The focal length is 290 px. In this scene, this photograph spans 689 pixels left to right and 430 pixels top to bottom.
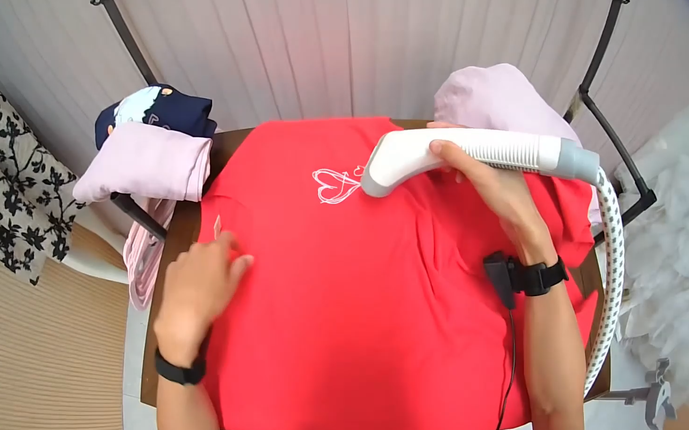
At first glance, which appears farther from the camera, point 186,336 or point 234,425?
point 234,425

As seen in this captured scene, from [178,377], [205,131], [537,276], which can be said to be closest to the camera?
[178,377]

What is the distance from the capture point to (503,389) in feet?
0.95

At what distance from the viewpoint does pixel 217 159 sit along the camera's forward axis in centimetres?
53.5

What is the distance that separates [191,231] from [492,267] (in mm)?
452

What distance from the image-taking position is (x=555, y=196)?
0.30 meters

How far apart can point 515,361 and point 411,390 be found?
0.14 meters

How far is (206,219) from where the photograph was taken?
0.44m

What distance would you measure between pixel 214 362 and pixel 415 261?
311 mm

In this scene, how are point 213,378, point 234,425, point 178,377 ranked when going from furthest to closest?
point 213,378, point 234,425, point 178,377

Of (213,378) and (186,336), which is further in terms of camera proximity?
(213,378)

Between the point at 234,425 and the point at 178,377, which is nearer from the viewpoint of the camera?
the point at 178,377

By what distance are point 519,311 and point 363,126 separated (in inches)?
15.63

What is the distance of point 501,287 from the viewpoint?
30.5 centimetres

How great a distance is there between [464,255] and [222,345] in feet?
1.18

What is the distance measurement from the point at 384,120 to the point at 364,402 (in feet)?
1.53

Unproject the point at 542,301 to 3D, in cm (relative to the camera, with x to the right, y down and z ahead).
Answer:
(21.8, 8.6, 25.0)

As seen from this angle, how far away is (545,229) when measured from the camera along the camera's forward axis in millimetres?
247

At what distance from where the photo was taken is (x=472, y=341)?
327 millimetres

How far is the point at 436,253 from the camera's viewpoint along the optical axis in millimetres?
383

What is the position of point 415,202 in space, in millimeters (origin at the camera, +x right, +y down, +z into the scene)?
(105, -20, 423)

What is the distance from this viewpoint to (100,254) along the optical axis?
0.93 m

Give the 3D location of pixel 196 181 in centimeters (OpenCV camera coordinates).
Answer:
(-21.7, -5.5, 38.8)
